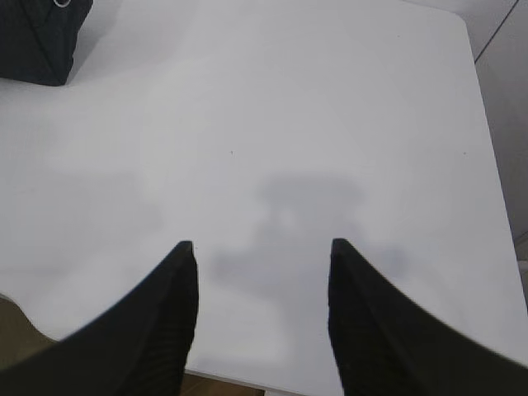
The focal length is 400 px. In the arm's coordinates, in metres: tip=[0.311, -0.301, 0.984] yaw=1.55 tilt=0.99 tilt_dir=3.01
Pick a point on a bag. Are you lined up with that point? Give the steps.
Bag: pixel (39, 29)
Going straight down, the gripper lands at: (210, 371)
Error right in the image ≈ -0.181 m
Error up in the image ≈ 0.290 m
Image right, in the arm's axes = (cos(yaw), sin(yaw)) = (cos(1.55), sin(1.55)) = (0.021, 1.000)
Image up, in the arm's axes = (-sin(yaw), cos(yaw)) = (-1.000, 0.021)
Move = error right × image right + error up × image up = -0.181 × (0.021, 1.000) + 0.290 × (-1.000, 0.021) = (-0.294, -0.175) m
Target = tip + move = (0.311, -0.301) + (-0.294, -0.175) = (0.017, -0.476) m
Distance to move = √((-0.294)² + (-0.175)²) = 0.342 m
Lined up (within 0.02 m)? 0.342 ≥ 0.02, so no
